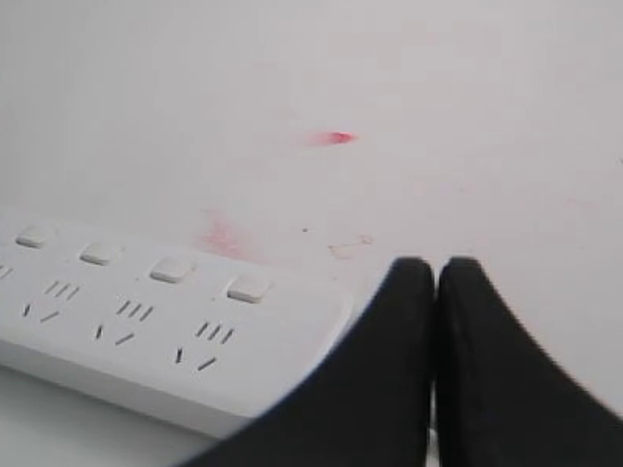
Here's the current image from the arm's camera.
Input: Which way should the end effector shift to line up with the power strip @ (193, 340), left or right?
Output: Left
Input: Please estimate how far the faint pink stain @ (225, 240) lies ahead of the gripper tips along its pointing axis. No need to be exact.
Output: Approx. 26 centimetres
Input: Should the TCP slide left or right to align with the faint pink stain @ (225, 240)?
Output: Left
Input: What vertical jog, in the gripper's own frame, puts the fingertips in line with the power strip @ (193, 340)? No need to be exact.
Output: Down 11 centimetres
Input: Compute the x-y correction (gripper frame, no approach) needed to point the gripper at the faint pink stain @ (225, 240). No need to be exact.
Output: Left 10 centimetres; down 12 centimetres
